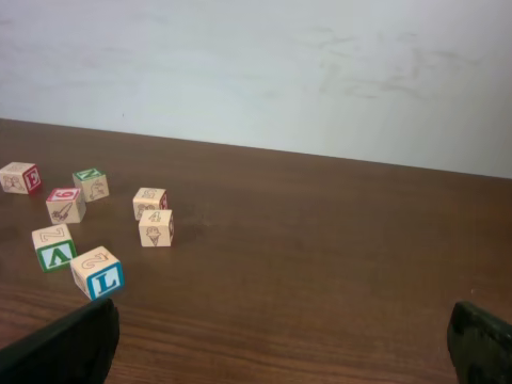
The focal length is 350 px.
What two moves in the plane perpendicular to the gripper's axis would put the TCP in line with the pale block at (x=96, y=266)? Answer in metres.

Left by 0.163 metres, then down by 0.113 metres.

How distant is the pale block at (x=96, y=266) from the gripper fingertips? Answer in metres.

0.263 metres.

